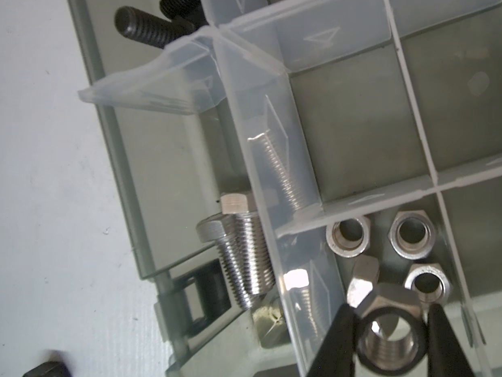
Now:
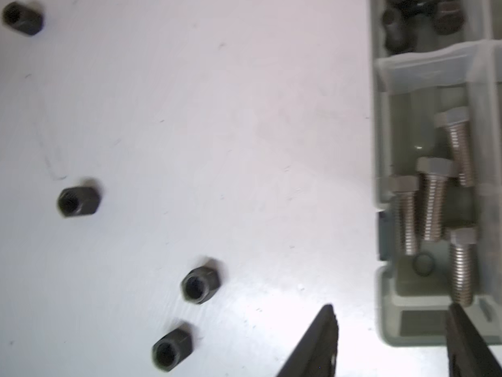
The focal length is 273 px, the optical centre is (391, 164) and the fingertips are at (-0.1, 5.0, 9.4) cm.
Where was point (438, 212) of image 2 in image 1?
[263, 254]
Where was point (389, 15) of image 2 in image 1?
[122, 18]
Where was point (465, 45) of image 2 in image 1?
[179, 43]
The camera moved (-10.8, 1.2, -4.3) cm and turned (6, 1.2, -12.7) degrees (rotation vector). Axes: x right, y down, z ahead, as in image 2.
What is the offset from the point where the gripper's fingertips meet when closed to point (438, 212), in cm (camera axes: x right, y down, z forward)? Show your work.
In image 1: (263, 254)
Lens distortion: small
Without the rotation = (263, 254) rotated by (-6, -1.2, 12.7) degrees = (230, 255)
Shift in x = 230 - 438 = -208 px
Pixels from centre = 230 - 391 = -161 px
Depth = (focal length * move right - pixels from centre * move ahead) / shift = (273 * (-10.8) - (-161) * (-4.3)) / (-208) = (-2948.4 - 692.3) / (-208) = -3640.7 / (-208) = 17.5 cm
Right of the camera: about 3.0 cm
Down from the camera: about 2.9 cm
Offset = (right, down, depth) - fingertips = (3.0, 2.9, 17.5) - (-0.1, 5.0, 9.4) = (3.1, -2.1, 8.1) cm
Would closing now pinch that exact spot? no
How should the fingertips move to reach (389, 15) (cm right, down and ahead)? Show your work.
In image 1: (122, 18)
Lens distortion: small
Without the rotation = (122, 18) rotated by (-6, -1.2, 12.7) degrees = (161, -2)
Shift in x = 161 - 389 = -228 px
Pixels from centre = 161 - 391 = -230 px
Depth = (focal length * move right - pixels from centre * move ahead) / shift = (273 * (-10.8) - (-230) * (-4.3)) / (-228) = (-2948.4 - 989) / (-228) = -3937.4 / (-228) = 17.3 cm
Right of the camera: about -0.1 cm
Down from the camera: about -8.8 cm
Offset = (right, down, depth) - fingertips = (-0.1, -8.8, 17.3) - (-0.1, 5.0, 9.4) = (0.0, -13.8, 7.9) cm
Would closing now pinch that exact spot? no
